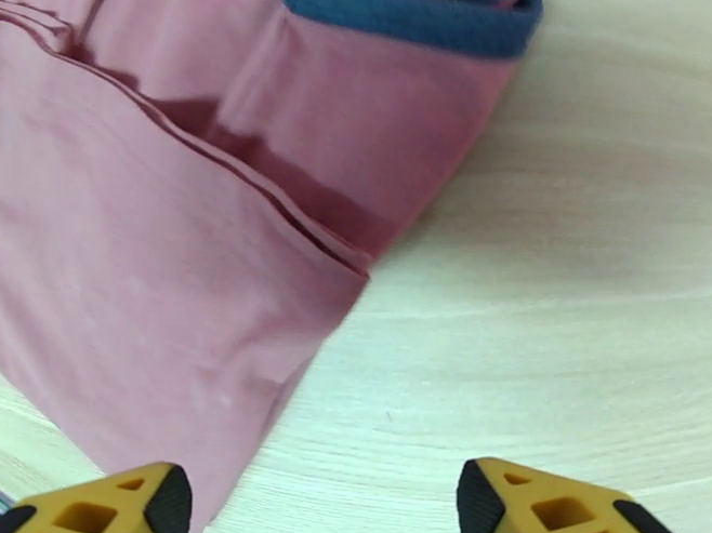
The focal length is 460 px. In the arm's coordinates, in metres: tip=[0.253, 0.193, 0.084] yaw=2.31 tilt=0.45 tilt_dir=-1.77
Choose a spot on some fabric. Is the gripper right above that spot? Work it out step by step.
Fabric: at (216, 114)
Where the gripper would land: (381, 368)
Gap right in the picture ~ -0.063 m
Gap up in the picture ~ 0.097 m
Picture right, in the arm's axes = (cos(yaw), sin(yaw)) = (cos(2.31), sin(2.31)) = (-0.674, 0.739)
Picture up, in the arm's axes = (-sin(yaw), cos(yaw)) = (-0.739, -0.674)
Move = gap right * picture right + gap up * picture up = -0.063 * (-0.674, 0.739) + 0.097 * (-0.739, -0.674) = (-0.029, -0.112) m
Goal = tip + move = (0.253, 0.193) + (-0.029, -0.112) = (0.224, 0.081) m
Length of the move = sqrt((-0.029)**2 + (-0.112)**2) = 0.116 m
Lined up (within 0.02 m)? 0.116 >= 0.02, so no
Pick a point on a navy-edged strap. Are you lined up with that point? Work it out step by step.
Navy-edged strap: at (451, 11)
Where the gripper would land: (381, 368)
Gap right in the picture ~ 0.027 m
Gap up in the picture ~ 0.127 m
Picture right, in the arm's axes = (cos(yaw), sin(yaw)) = (cos(2.31), sin(2.31)) = (-0.674, 0.739)
Picture up, in the arm's axes = (-sin(yaw), cos(yaw)) = (-0.739, -0.674)
Move = gap right * picture right + gap up * picture up = 0.027 * (-0.674, 0.739) + 0.127 * (-0.739, -0.674) = (-0.112, -0.066) m
Goal = tip + move = (0.253, 0.193) + (-0.112, -0.066) = (0.141, 0.127) m
Length of the move = sqrt((-0.112)**2 + (-0.066)**2) = 0.130 m
Lined up (within 0.02 m)? 0.130 >= 0.02, so no
